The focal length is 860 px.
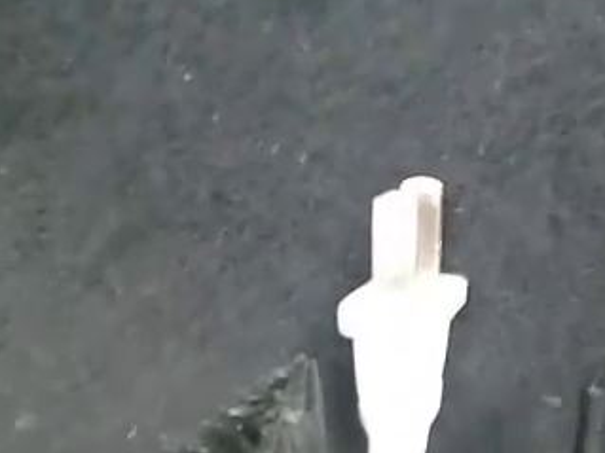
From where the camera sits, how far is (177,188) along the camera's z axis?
0.13 meters

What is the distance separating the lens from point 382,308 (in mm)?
129

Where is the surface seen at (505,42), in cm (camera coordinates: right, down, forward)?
(3.0, -2.7, 12.7)

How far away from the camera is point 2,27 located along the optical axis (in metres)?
0.12

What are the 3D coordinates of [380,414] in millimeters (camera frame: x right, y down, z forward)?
(12, 30, 136)

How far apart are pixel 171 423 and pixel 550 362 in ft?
0.21

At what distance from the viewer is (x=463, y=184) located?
0.13 m

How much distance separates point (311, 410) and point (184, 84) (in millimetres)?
49

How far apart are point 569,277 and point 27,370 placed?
0.283 feet

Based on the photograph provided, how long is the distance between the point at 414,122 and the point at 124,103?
42 millimetres

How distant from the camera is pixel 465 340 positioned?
140 mm

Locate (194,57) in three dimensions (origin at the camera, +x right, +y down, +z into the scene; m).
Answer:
(-0.015, -0.023, 0.124)

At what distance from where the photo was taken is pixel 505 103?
13.0 cm

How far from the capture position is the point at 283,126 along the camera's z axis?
12.8 cm

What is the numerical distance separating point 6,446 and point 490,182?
85 millimetres

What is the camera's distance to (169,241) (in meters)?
0.13

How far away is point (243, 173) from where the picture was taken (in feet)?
0.42

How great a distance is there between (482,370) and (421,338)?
1.7 centimetres
